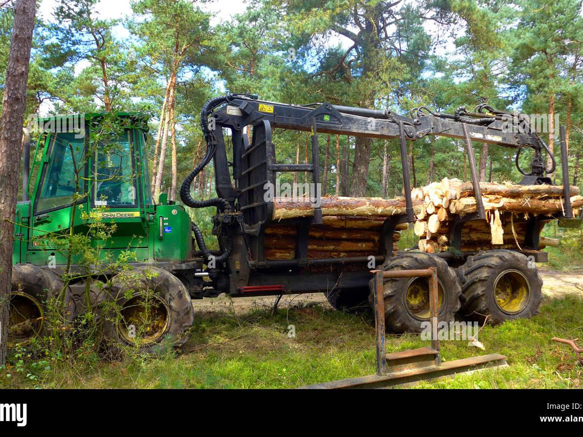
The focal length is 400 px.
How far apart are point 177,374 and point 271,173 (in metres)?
2.73

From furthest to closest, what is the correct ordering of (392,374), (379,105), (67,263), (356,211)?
(379,105), (356,211), (67,263), (392,374)

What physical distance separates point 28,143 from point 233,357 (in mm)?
4088

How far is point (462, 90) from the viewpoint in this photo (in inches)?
683

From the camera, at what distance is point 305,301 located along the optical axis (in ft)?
29.9

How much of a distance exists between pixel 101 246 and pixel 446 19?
14.0 metres

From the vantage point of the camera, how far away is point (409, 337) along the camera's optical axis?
234 inches

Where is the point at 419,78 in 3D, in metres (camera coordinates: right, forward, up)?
(5.01, 15.62, 5.49)

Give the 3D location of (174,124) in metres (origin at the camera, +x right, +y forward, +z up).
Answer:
(-6.29, 21.45, 5.03)

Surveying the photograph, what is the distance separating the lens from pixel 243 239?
5955mm

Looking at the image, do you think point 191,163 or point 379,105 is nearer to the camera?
point 379,105

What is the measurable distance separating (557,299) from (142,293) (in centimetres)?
808

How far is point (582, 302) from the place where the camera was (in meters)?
7.63

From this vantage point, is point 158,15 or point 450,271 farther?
point 158,15

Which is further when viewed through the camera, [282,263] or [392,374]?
[282,263]

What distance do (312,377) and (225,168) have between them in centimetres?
336

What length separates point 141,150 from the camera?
5.45 m

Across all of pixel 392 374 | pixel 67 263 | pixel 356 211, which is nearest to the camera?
pixel 392 374

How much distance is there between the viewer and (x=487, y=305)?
6560 mm

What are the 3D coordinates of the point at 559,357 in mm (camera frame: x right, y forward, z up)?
(3204, 4767, -1663)

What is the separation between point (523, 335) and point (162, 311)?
5.20m

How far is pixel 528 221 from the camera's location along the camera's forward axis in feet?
26.2

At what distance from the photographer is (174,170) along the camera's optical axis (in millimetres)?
23232
